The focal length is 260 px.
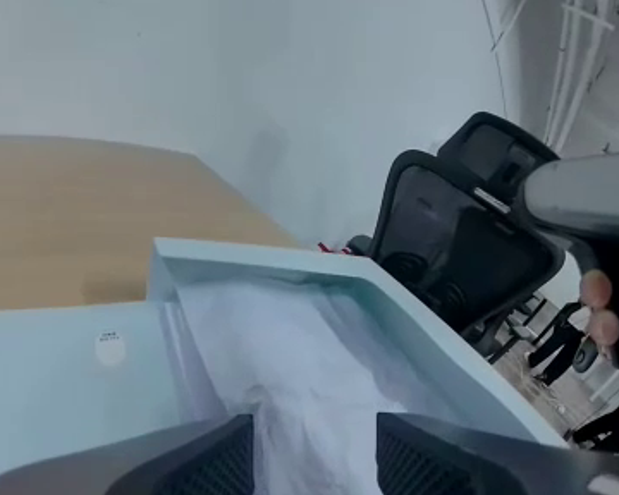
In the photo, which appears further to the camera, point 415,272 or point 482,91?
point 482,91

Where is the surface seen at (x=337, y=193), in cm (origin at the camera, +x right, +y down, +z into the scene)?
(13.2, -25.9, 122.9)

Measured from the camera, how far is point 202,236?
32.8 cm

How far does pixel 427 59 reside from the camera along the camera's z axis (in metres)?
1.097

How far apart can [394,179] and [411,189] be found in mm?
55

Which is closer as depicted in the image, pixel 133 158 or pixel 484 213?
pixel 133 158

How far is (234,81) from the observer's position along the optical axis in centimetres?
65.6

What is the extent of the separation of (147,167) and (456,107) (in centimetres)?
185.8

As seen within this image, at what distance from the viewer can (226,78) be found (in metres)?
0.635

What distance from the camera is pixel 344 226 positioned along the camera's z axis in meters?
1.416

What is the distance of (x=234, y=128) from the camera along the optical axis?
735mm

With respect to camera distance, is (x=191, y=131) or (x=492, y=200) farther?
(x=191, y=131)

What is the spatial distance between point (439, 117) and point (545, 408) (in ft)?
9.566

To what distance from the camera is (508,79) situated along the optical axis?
6.137 feet

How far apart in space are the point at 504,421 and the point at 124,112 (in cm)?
82.3

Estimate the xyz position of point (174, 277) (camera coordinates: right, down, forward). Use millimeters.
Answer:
(-90, 18, 162)

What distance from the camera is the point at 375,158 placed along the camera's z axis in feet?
4.198

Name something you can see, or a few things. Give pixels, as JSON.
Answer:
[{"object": "cover", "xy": [322, 449]}]
